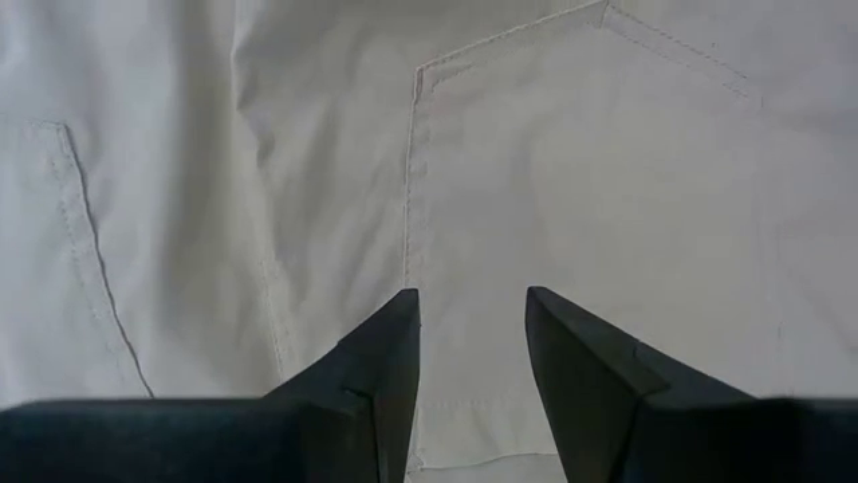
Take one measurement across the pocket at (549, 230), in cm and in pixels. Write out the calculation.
Physical size ≈ 15.1 cm
Edge pixels: (407, 243), (757, 213)
Size in the image = sqrt((757 - 407)^2 + (243 - 213)^2) = 351 px
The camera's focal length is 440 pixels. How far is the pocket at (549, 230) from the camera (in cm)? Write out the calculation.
Distance from the camera = focal length * physical size / size in the image = 440 * 15.1 / 351 = 18.9 cm
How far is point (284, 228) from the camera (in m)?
0.169
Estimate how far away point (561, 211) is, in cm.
17.9
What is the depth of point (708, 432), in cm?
4.5
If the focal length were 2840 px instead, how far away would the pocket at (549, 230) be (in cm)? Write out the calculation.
Distance from the camera = focal length * physical size / size in the image = 2840 * 15.1 / 351 = 122.2 cm
